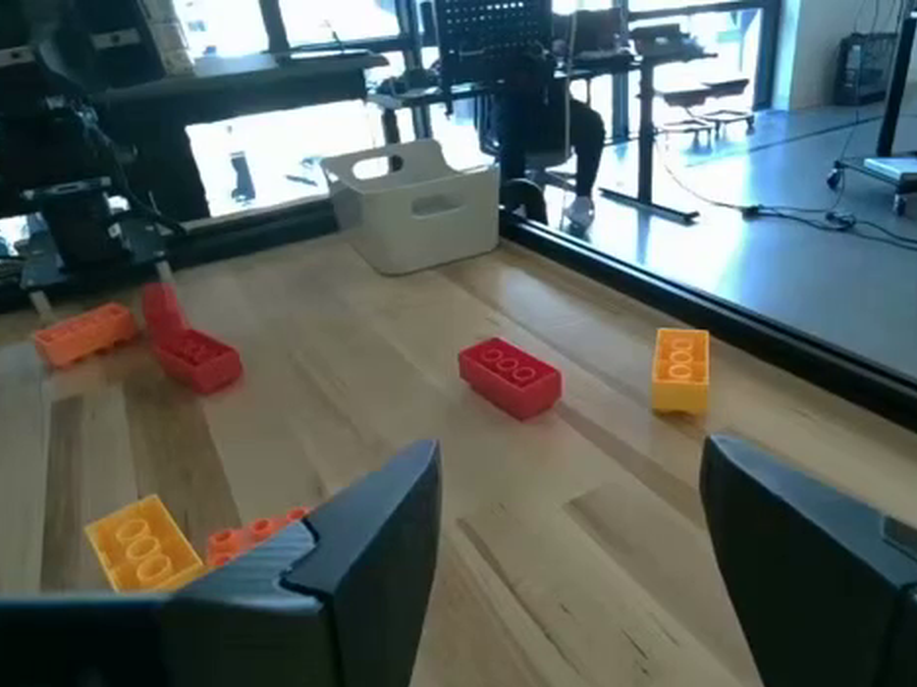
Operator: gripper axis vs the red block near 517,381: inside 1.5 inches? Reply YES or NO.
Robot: NO.
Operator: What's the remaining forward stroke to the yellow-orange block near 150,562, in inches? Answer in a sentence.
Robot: The forward distance from the fingertips along the gripper's pointing direction to the yellow-orange block near 150,562 is 4.9 inches.
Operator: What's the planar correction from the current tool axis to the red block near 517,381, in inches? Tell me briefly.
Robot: It's 0.5 inches left and 3.5 inches down.
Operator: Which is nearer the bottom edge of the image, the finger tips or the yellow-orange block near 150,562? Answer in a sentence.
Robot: The yellow-orange block near 150,562 is closer to the bottom edge than the finger tips.
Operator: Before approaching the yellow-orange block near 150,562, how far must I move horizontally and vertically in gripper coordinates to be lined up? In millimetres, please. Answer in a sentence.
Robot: It's 168 millimetres left and 121 millimetres down in the gripper's frame.
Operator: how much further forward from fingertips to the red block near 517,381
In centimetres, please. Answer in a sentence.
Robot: Projected onto the approach axis, the distance from the fingertips to the red block near 517,381 comes to 25.1 centimetres.
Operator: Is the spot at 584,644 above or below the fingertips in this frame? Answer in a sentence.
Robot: The spot at 584,644 appears below the fingertips in the frame.
